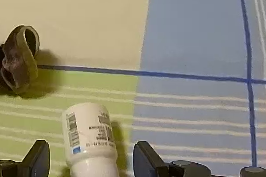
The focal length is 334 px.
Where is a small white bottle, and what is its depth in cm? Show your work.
Position in the image: (91, 151)
Opposite edges: (65, 154), (115, 146)
Span in pixels = √((115 − 65)² + (154 − 146)²) = 51 px
Actual span ≈ 2.6 cm
Distance from the camera = focal length × actual span / span in pixels = 334 × 2.6 / 51 = 17.0 cm
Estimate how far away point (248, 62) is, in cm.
21.3
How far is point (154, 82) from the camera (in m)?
0.21
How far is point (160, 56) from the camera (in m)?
0.23
